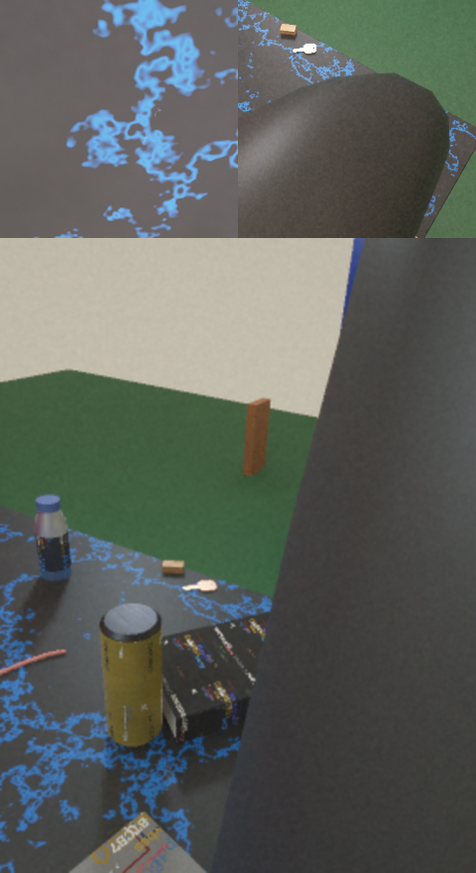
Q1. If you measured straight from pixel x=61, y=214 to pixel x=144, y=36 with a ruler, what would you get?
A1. 83 millimetres

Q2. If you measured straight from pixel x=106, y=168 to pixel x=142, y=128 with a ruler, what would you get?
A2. 22 millimetres

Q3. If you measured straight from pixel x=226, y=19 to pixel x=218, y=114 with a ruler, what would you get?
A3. 35 millimetres

